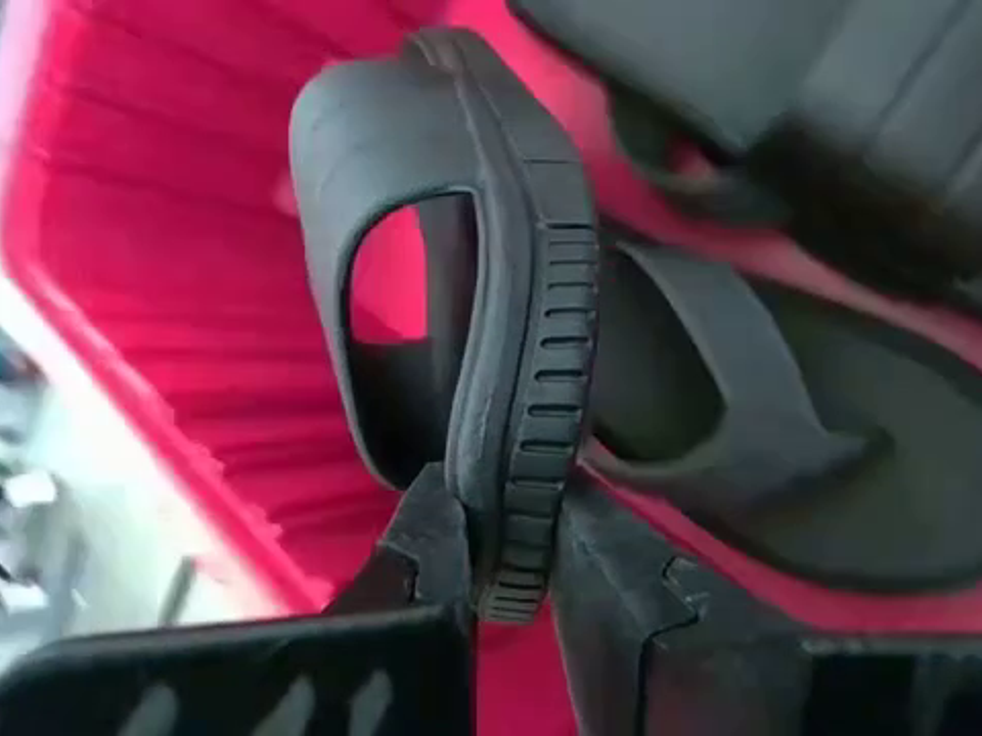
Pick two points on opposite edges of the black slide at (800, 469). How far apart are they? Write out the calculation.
True size ≈ 10.6 cm
Opposite edges: (768, 562), (856, 314)
Apparent size = √((856 − 768)² + (562 − 314)²) = 263 px
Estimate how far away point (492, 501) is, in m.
0.090
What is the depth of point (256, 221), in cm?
38.3
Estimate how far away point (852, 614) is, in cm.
26.3
